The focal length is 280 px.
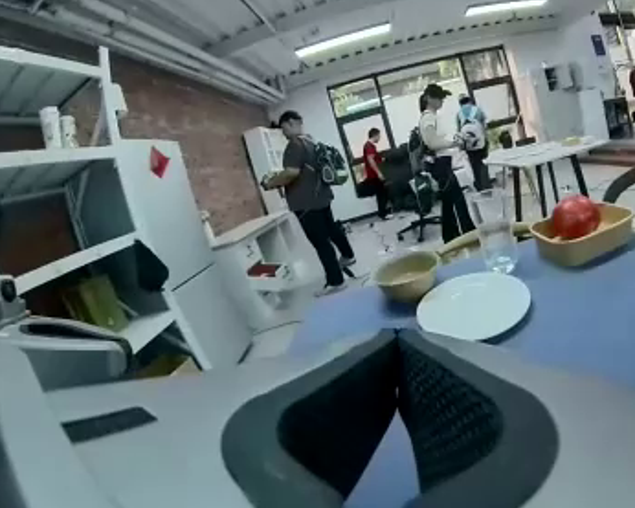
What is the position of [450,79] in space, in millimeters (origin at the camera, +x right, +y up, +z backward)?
(2183, 2995, -3758)

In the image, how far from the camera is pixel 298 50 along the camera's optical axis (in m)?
2.80

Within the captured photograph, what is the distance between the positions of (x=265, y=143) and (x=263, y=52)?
1299mm

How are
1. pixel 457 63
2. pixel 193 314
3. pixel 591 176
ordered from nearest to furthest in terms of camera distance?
pixel 193 314
pixel 591 176
pixel 457 63

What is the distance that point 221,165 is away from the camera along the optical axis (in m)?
3.25

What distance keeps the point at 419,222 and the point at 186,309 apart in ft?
8.23

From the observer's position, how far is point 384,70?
3985mm

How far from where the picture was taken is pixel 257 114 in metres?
4.36

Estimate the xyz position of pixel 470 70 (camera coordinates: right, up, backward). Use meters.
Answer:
(2.533, 3.164, -3.590)

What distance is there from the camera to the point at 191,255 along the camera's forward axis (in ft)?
5.88

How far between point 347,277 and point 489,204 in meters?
2.40

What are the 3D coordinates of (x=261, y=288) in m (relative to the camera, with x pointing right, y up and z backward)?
(-0.474, -0.297, -2.452)

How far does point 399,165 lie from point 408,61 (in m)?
2.34

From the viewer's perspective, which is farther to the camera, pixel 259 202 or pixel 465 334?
pixel 259 202

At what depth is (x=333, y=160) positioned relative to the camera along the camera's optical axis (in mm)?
2355

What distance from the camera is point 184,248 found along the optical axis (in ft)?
5.71

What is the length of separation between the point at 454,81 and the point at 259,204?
3.84m

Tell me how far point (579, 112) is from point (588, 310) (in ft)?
18.00

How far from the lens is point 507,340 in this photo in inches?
10.72

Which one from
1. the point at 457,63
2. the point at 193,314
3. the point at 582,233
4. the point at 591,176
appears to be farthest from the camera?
the point at 457,63

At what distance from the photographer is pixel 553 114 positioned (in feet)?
10.24

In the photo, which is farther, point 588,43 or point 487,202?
point 588,43

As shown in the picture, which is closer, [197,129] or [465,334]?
[465,334]
